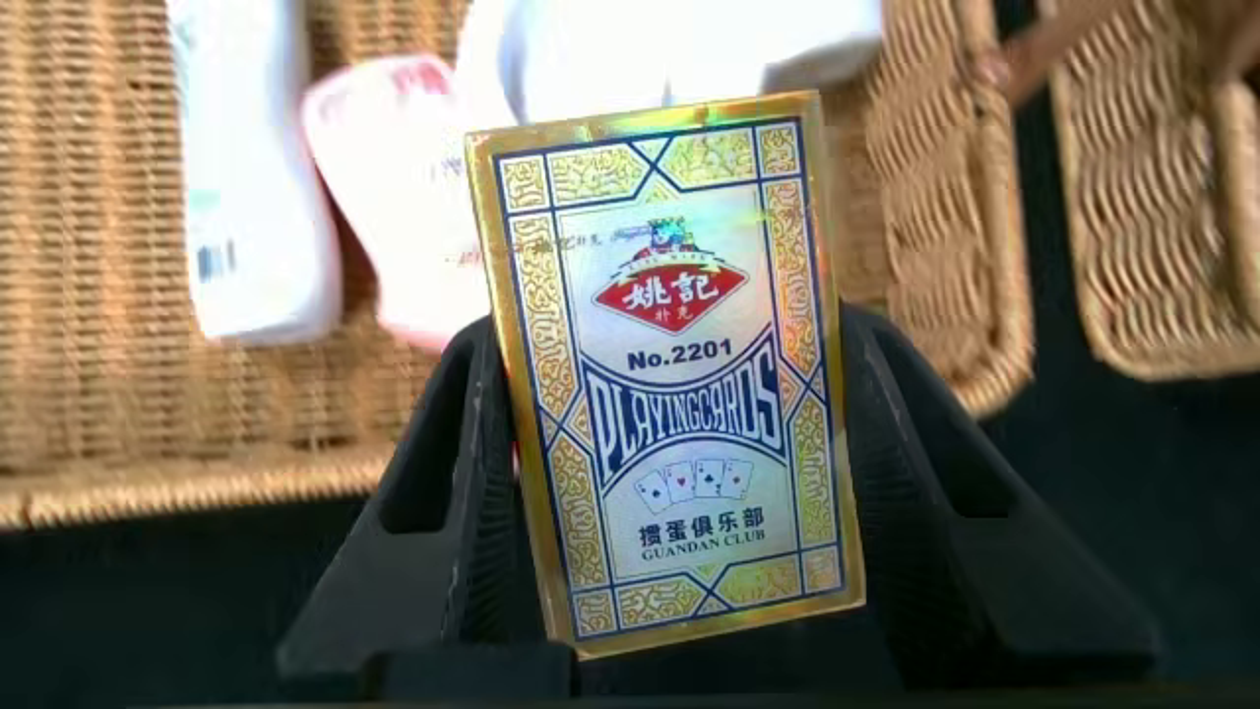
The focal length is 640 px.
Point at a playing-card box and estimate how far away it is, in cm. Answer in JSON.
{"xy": [654, 225], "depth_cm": 10.9}
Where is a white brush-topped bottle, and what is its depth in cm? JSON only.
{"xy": [260, 235], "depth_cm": 18.7}
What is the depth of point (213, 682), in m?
0.216
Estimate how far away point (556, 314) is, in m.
0.109
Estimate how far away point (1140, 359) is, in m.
0.243
